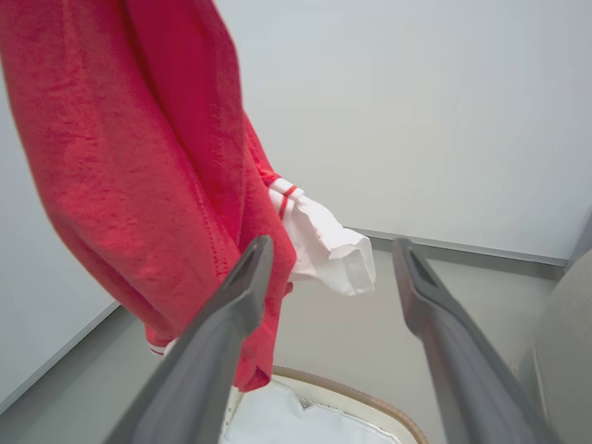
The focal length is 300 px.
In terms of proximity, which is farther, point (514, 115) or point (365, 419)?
point (514, 115)

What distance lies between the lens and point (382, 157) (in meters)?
0.66

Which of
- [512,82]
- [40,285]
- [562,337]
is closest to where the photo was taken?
[562,337]

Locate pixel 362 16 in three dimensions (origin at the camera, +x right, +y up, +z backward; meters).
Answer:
(0.121, 0.371, -0.525)

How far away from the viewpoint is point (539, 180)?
1.798 feet

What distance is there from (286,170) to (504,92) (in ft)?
1.66

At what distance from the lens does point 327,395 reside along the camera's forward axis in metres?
0.41

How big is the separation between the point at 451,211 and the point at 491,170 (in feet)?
0.41

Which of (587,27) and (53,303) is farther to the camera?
(53,303)

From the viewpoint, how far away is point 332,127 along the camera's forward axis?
67.4 cm

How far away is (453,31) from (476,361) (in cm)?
59.3

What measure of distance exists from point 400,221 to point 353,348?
32.6 centimetres

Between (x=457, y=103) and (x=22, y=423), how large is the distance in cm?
99.0

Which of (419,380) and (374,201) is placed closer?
(419,380)

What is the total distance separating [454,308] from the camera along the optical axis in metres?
0.07

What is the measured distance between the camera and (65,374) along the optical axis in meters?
0.65

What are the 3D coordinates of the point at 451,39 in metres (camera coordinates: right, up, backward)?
(0.266, 0.315, -0.486)

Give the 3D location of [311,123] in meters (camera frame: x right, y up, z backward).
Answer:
(0.037, 0.230, -0.693)

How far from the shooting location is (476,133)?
0.55m

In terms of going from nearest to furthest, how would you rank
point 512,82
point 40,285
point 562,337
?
point 562,337
point 512,82
point 40,285

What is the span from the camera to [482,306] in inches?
24.67

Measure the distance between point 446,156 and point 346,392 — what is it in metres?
0.49

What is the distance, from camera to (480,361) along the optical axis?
2.37 inches
